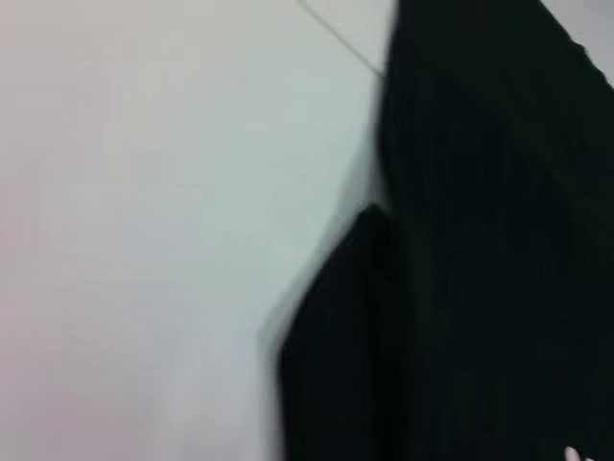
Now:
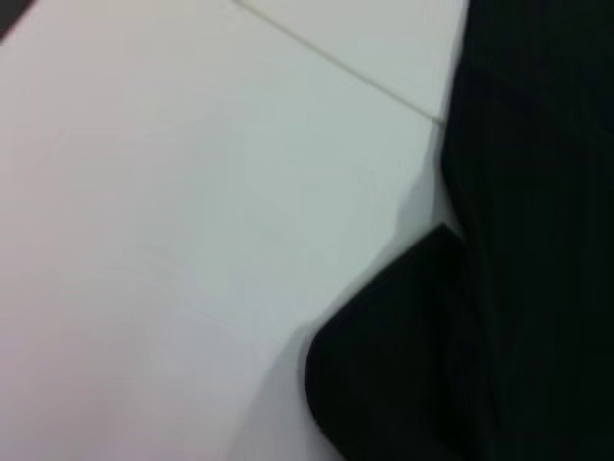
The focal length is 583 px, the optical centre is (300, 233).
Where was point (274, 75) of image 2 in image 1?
out of view
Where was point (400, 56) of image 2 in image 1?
out of view
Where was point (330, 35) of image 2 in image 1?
out of view
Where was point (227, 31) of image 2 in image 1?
out of view
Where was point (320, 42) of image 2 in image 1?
out of view
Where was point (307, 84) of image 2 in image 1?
out of view
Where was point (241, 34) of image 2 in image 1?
out of view
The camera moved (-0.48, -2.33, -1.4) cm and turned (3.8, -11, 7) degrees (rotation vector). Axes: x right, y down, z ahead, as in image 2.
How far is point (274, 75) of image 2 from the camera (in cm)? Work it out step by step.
Same point in image 1: out of view, so can't triangulate
Depth: about 29.1 cm
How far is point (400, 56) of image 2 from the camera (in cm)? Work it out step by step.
Same point in image 1: out of view, so can't triangulate
Depth: about 34.5 cm
